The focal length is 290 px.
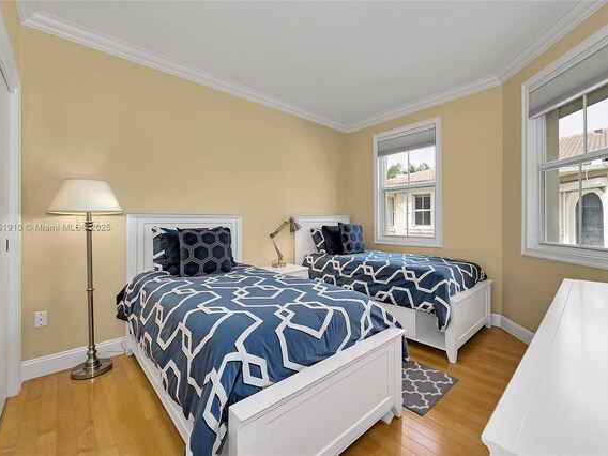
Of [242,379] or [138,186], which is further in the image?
[138,186]

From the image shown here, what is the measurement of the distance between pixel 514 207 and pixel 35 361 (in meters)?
4.24

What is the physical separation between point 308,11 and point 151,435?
2880 millimetres

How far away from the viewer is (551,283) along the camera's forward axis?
2429 mm

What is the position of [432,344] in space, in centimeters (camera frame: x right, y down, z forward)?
(111, 100, 248)

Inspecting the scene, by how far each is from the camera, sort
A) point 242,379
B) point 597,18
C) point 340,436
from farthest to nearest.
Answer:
point 597,18, point 340,436, point 242,379

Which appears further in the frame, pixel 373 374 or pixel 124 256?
pixel 124 256

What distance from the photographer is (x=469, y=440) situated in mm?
1510

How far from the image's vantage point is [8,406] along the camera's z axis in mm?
1900

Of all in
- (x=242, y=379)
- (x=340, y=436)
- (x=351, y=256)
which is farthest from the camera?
(x=351, y=256)

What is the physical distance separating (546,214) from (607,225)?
1.93 ft

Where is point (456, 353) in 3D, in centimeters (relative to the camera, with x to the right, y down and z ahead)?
(124, 102, 233)

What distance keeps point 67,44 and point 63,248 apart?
1601 millimetres

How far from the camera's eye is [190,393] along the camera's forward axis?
125 centimetres

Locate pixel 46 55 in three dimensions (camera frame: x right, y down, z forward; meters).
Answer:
(-1.93, -1.30, 2.30)

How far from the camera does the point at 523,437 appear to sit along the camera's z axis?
1.37 ft

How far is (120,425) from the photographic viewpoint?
1.70 metres

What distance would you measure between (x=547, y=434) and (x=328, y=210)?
3.99m

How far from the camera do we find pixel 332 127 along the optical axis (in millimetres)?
4420

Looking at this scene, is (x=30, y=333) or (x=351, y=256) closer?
(x=30, y=333)

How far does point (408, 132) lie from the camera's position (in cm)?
384

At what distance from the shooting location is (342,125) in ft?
14.8

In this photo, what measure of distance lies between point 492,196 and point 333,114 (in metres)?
2.30
